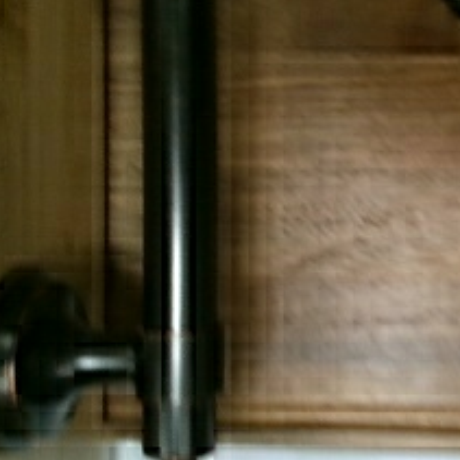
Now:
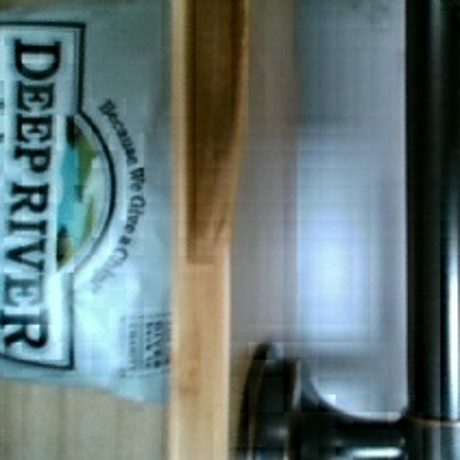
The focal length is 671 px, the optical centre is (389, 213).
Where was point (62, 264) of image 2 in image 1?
out of view
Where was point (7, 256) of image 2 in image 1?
out of view
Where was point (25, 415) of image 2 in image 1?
out of view
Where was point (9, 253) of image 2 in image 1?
out of view
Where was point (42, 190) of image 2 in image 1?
out of view
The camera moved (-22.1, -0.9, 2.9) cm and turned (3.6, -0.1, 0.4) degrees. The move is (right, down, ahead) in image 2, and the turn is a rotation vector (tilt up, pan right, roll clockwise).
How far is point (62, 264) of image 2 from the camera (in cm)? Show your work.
Same point in image 1: out of view, so can't triangulate
Estimated depth ~ 22.2 cm
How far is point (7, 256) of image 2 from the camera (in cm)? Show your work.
Same point in image 1: out of view, so can't triangulate
Estimated depth ~ 22.2 cm
